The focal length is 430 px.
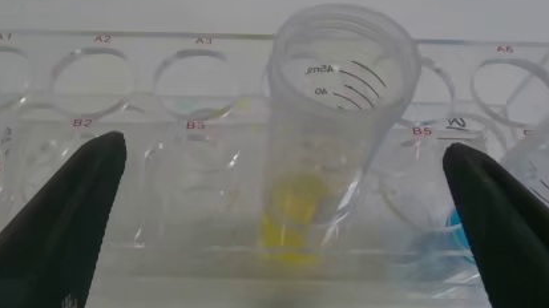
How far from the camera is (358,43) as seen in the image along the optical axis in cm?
10.2

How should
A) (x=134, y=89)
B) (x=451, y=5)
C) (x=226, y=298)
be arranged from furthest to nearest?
(x=451, y=5)
(x=134, y=89)
(x=226, y=298)

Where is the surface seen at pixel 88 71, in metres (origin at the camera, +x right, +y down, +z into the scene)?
(-0.107, -0.048, 0.243)

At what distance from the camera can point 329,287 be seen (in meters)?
0.187

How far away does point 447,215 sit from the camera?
19.3cm

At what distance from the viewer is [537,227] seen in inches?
3.51

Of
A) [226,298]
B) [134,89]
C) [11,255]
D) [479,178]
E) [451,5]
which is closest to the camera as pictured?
[11,255]

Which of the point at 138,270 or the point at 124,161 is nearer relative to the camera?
the point at 124,161

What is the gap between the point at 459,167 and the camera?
11.1 centimetres

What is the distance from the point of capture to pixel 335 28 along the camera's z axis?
10.0 cm

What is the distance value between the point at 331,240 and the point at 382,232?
0.079 ft

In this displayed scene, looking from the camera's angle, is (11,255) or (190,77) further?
(190,77)

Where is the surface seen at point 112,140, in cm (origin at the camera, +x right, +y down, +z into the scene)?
(-4.1, -0.4, 10.8)

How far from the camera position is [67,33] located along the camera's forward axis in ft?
0.828

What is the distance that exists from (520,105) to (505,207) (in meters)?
0.177

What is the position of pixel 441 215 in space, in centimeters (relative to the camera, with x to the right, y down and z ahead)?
(7.4, 2.7, 19.4)

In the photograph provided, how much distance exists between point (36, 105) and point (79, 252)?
6.82 inches

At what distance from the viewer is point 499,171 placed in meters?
0.104

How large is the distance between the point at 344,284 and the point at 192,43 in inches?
6.32

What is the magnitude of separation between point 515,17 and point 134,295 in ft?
0.900

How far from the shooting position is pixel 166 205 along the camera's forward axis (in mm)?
196

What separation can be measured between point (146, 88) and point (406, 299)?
0.170 metres

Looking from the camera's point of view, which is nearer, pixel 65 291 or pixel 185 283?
pixel 65 291
